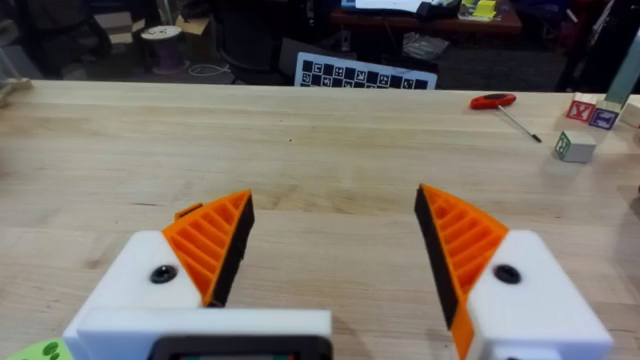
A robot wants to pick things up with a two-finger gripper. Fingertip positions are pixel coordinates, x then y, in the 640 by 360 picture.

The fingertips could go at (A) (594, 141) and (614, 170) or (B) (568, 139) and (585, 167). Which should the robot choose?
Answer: B

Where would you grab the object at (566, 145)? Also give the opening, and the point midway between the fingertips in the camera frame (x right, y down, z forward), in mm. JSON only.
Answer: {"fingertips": [[546, 143], [599, 160]], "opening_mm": 63, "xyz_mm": [324, -31, 478]}

